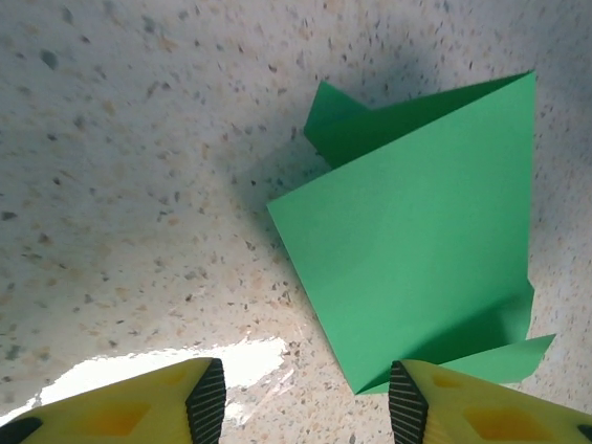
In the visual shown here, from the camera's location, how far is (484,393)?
70 millimetres

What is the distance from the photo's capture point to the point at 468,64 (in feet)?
0.618

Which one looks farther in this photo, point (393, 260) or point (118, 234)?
point (393, 260)

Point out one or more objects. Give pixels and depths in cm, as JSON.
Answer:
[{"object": "sheet", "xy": [428, 260], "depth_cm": 15.2}]

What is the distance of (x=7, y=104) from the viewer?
0.098m

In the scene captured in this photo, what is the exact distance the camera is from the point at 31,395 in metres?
0.107

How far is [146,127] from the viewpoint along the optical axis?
0.115 m

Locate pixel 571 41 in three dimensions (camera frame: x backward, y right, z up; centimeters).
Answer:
(-23.7, 16.2, 10.6)

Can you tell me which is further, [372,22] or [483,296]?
[483,296]

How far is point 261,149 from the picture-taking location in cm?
13.6

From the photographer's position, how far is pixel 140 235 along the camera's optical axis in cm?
11.8

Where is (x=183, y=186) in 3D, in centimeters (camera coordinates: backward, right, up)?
(-12.3, -3.4, 1.1)

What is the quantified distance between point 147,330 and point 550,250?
0.243 metres

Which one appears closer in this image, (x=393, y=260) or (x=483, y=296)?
(x=393, y=260)

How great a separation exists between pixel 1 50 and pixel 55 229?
0.044 meters

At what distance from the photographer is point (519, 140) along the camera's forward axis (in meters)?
0.135

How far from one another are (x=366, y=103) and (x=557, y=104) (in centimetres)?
15.2

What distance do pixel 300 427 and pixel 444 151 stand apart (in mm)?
117
